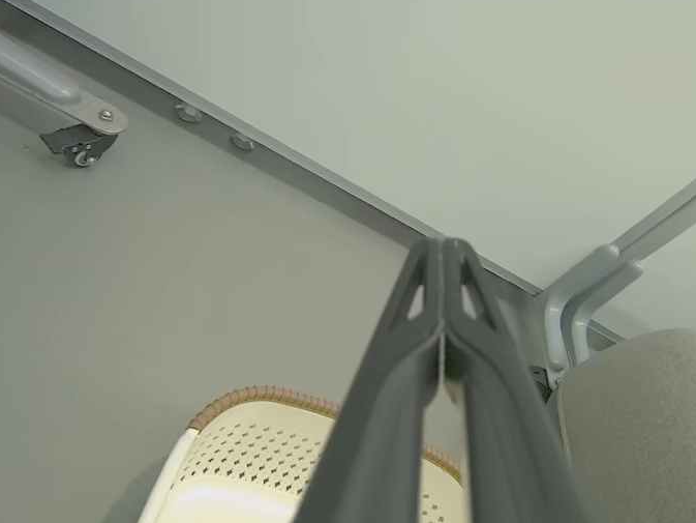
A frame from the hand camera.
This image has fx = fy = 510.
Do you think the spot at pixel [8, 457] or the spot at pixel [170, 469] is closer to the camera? spot at pixel [170, 469]
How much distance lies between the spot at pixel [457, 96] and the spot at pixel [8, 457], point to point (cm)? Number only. 60.2
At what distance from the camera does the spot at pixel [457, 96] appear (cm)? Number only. 65.5
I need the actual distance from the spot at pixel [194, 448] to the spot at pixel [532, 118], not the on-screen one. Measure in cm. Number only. 55.4
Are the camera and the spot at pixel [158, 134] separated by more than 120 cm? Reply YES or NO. NO
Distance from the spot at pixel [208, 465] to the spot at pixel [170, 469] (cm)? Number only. 16.4
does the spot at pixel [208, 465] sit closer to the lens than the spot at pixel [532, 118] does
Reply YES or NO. YES
